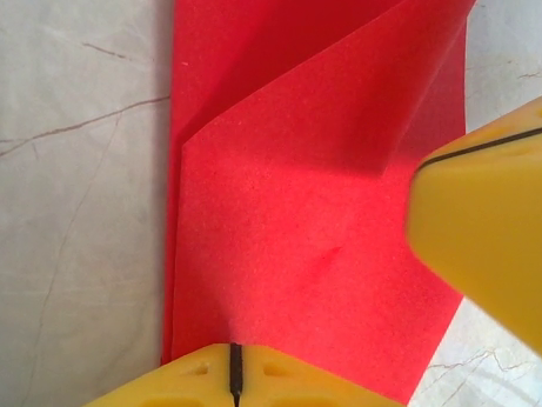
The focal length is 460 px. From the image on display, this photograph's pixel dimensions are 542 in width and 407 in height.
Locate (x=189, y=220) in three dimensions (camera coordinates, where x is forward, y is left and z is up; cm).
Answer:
(8.2, 1.5, -0.3)

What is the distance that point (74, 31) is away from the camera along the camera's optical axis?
66mm

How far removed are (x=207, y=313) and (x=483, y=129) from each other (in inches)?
2.40

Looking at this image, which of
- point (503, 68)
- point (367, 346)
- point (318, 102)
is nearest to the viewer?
point (318, 102)

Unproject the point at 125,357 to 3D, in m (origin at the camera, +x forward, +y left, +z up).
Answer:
(0.080, 0.026, -0.027)

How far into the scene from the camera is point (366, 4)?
0.329 feet

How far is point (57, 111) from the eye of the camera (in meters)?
0.066

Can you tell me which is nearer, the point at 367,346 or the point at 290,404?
the point at 290,404

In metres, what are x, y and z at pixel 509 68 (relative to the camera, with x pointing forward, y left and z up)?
(0.152, -0.076, 0.043)

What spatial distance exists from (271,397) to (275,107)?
0.168ft

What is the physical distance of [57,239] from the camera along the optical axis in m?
0.069

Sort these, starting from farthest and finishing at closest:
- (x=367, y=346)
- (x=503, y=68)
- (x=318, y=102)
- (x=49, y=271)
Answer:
(x=503, y=68) > (x=367, y=346) > (x=318, y=102) > (x=49, y=271)

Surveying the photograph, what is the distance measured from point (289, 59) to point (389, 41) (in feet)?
0.100

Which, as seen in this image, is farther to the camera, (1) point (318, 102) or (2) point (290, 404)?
(1) point (318, 102)

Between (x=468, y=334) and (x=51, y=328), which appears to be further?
(x=468, y=334)

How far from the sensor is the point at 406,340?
13.5cm

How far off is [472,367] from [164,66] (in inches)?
6.04

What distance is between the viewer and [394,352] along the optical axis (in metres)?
0.133

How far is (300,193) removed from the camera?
97 millimetres

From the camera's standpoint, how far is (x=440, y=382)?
0.515 feet

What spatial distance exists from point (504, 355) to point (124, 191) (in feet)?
0.565

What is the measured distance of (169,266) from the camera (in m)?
0.082

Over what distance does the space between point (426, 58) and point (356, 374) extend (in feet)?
0.271
